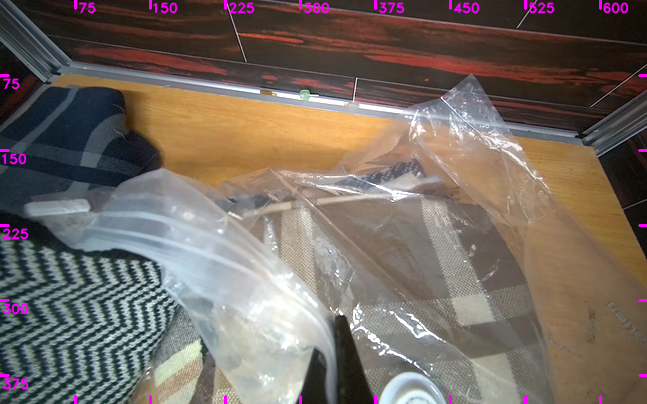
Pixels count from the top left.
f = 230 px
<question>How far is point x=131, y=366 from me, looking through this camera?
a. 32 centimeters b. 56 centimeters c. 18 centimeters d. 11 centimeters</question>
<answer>c.</answer>
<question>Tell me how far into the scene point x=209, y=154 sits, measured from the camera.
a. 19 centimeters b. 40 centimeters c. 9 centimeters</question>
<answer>b.</answer>
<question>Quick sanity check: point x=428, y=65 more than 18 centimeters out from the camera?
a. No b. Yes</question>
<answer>b.</answer>
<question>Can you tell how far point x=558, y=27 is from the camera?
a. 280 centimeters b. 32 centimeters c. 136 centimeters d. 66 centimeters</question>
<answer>b.</answer>
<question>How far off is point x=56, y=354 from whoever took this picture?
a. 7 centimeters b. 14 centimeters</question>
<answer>b.</answer>
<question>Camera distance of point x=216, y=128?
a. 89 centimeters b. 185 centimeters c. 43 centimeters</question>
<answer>c.</answer>
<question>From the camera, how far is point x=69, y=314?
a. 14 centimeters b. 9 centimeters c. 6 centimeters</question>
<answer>a.</answer>
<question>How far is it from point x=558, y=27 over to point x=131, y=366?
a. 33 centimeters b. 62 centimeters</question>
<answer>b.</answer>
